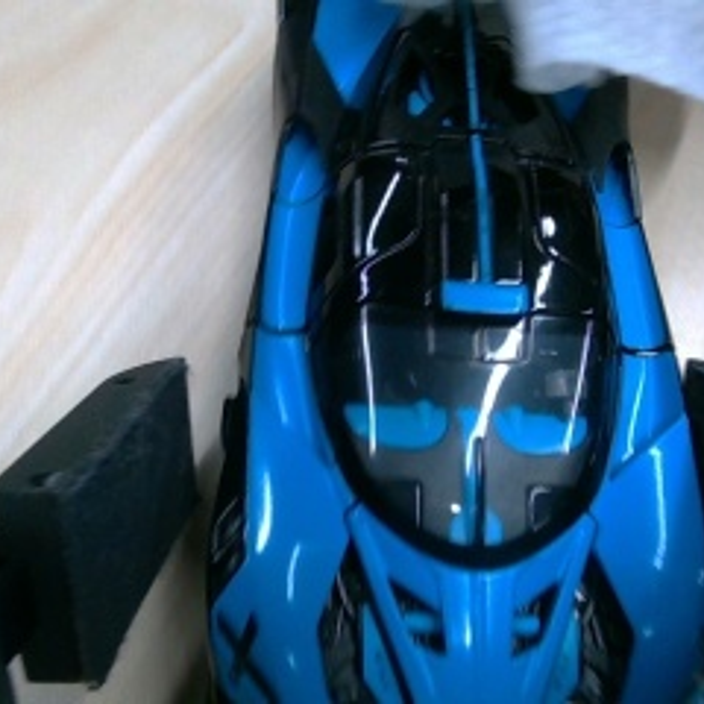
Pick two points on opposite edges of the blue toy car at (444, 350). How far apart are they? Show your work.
Actual span ≈ 5.5 cm
Opposite edges: (244, 350), (670, 350)
Apparent span = 670 - 244 = 426 px
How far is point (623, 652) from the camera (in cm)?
6.8
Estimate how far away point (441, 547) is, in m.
0.07
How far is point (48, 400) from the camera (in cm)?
10.7
